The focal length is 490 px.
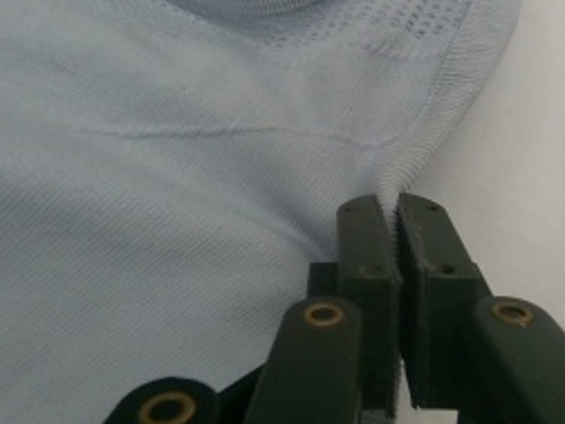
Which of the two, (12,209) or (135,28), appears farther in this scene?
(135,28)

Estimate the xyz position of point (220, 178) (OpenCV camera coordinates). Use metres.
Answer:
(-0.015, -0.009, 0.127)

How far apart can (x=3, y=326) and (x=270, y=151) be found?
0.07 m

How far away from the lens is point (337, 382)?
0.180 ft

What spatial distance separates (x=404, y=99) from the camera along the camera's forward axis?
12.8cm

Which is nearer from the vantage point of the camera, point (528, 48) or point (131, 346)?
point (131, 346)

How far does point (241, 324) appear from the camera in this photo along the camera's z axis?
0.10 metres

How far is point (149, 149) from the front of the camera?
135mm

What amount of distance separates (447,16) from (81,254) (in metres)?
0.11

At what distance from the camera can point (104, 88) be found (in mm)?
151

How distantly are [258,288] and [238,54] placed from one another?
80mm

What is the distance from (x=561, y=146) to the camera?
14.6cm

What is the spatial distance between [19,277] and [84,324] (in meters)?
0.02

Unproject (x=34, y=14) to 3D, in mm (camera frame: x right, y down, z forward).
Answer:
(-82, -66, 172)

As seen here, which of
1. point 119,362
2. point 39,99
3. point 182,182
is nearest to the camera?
point 119,362

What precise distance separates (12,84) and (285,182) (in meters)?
0.09

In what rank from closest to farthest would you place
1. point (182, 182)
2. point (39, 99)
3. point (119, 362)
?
1. point (119, 362)
2. point (182, 182)
3. point (39, 99)

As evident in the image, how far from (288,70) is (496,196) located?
73 mm

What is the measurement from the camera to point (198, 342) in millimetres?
103

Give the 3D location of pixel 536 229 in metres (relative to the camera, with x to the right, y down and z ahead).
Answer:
(0.075, 0.005, 0.136)

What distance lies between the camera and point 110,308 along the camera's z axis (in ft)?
0.36

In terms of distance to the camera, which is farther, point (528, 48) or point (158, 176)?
point (528, 48)

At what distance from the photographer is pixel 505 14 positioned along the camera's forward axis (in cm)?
13.3
